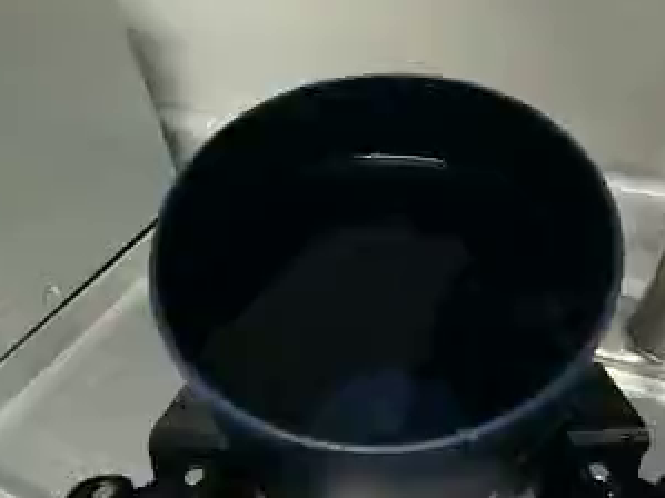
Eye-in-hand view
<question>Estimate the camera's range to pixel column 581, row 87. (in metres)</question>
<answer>Somewhere near 0.408 m.</answer>
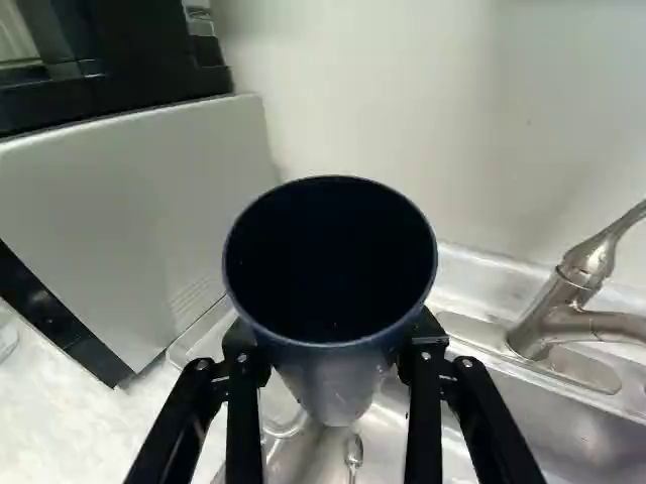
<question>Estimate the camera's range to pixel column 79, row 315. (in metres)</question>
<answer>Somewhere near 0.247 m.</answer>
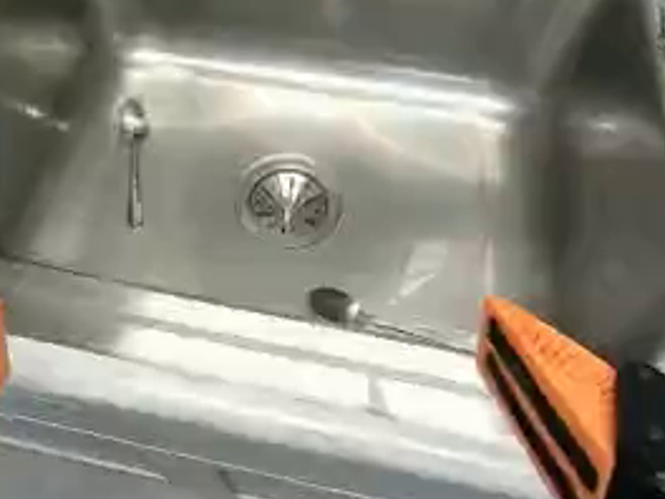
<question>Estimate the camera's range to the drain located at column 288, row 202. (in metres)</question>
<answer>Somewhere near 0.647 m.</answer>
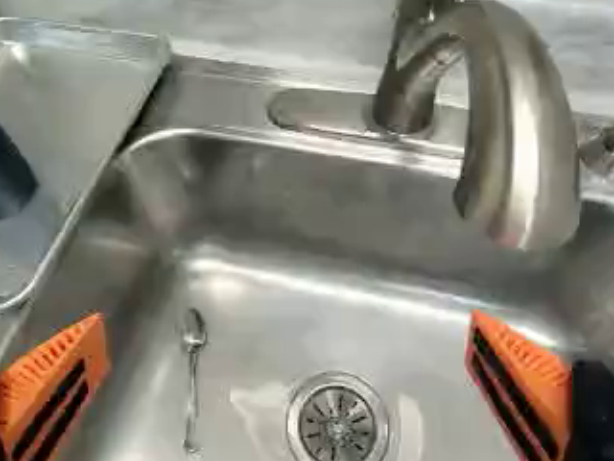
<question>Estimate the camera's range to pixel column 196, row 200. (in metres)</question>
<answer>Somewhere near 0.534 m.</answer>
